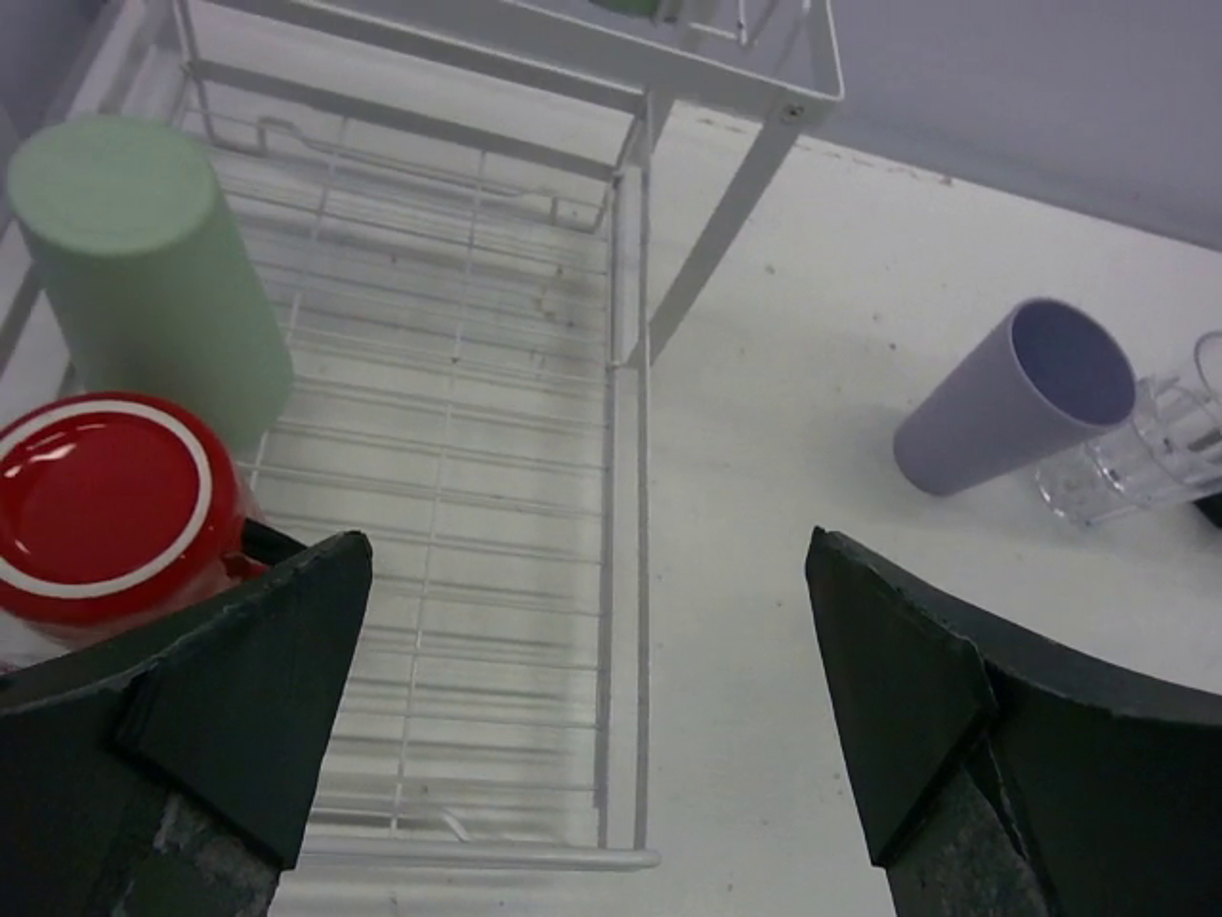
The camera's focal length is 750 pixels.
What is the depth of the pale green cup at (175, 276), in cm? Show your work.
Physical size ≈ 6.9 cm
Opposite edges: (60, 323), (244, 249)
Size in the image = √((244 − 60)² + (323 − 249)²) = 198 px
Distance = focal length × physical size ÷ size in the image = 750 × 6.9 ÷ 198 = 26.1 cm
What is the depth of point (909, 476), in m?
0.506
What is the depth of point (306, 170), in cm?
47.8
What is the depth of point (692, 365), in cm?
49.7
